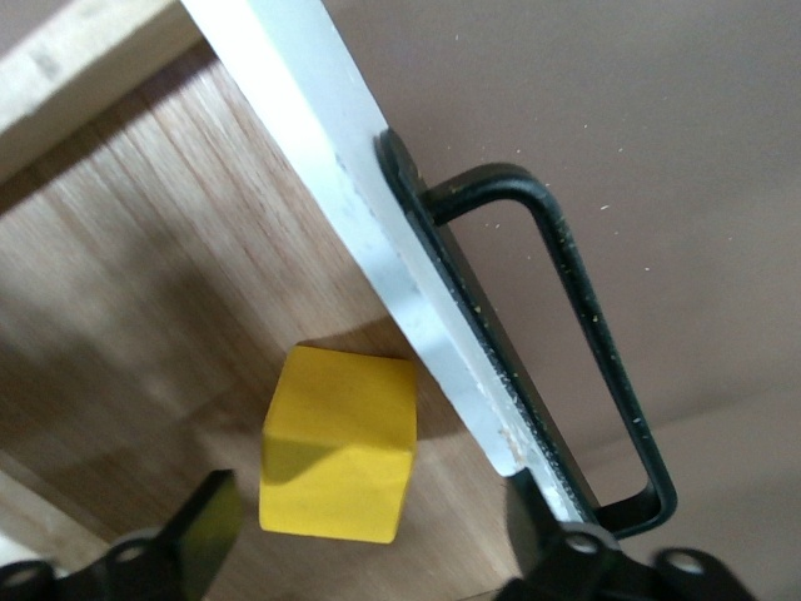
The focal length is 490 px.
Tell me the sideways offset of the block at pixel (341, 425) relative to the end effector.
1 cm left
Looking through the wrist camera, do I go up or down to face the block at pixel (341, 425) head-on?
up
